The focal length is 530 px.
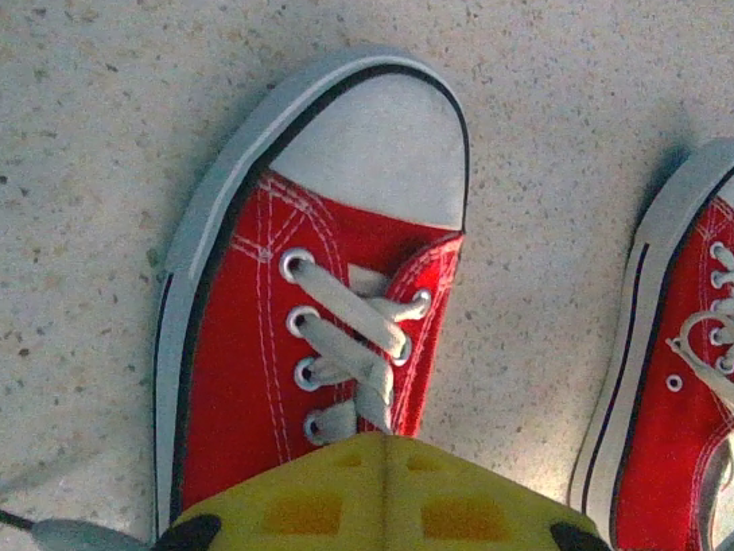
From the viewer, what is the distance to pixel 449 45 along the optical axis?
8.31 inches

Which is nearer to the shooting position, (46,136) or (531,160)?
(46,136)

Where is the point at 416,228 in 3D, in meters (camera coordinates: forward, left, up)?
(0.156, -0.015, 0.014)

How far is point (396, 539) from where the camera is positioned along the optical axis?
0.061 m

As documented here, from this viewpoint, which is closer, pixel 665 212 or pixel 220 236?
pixel 220 236

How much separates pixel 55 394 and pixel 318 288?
0.079 meters

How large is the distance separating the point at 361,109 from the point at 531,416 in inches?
7.67

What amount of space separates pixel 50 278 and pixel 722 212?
0.314 meters

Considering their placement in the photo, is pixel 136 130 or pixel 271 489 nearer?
pixel 271 489

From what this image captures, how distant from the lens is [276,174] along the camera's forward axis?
5.40 inches

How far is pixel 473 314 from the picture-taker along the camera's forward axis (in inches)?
9.31

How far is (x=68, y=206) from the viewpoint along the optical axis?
0.143m

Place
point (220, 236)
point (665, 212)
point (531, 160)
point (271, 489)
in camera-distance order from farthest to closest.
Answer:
point (665, 212) → point (531, 160) → point (220, 236) → point (271, 489)

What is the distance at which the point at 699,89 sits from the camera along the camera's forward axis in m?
0.332

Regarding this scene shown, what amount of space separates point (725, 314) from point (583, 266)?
0.074 metres

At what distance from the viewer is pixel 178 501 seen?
0.142 metres

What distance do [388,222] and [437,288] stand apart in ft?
0.100

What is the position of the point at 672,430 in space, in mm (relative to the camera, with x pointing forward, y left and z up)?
(270, -161, -81)

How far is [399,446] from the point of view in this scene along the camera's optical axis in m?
0.084

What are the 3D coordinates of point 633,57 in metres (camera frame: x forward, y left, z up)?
(0.286, -0.149, 0.122)

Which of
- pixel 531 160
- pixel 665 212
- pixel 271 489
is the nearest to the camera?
pixel 271 489

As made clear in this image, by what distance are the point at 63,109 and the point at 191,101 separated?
1.35 inches

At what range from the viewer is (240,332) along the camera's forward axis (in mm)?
143
